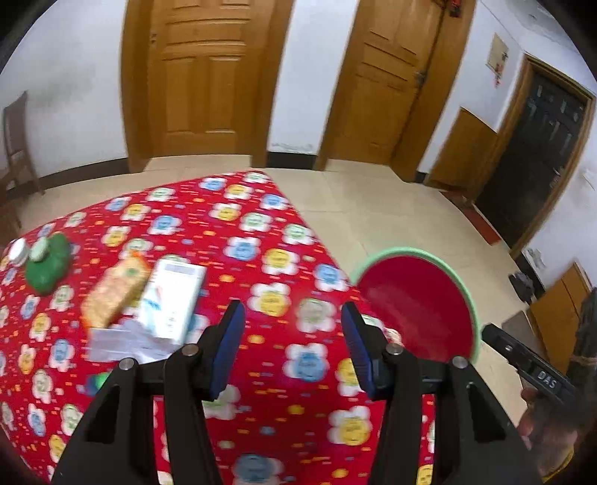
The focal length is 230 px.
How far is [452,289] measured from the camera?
1.101 ft

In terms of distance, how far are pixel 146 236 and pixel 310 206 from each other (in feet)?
3.689

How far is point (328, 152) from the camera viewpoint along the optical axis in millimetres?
1542

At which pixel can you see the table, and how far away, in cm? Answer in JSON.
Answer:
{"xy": [269, 231], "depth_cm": 28.9}

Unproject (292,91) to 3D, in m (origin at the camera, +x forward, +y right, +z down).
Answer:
(1.145, -0.019, -0.930)

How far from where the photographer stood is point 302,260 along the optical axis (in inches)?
10.36

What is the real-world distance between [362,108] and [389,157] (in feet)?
2.028

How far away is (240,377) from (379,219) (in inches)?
53.33

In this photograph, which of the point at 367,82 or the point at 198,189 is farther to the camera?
the point at 367,82

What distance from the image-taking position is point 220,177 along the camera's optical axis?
14.03 inches

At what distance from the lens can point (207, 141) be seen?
4.742 ft

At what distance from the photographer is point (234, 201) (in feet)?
1.056

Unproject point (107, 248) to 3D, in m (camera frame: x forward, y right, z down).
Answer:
(0.218, -0.239, 0.002)

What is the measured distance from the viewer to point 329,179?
1.571m

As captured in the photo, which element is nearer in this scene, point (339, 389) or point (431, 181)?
point (339, 389)

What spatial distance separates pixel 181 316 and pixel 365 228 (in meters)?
1.218

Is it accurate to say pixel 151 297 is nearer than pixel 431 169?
Yes

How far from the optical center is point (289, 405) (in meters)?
0.155
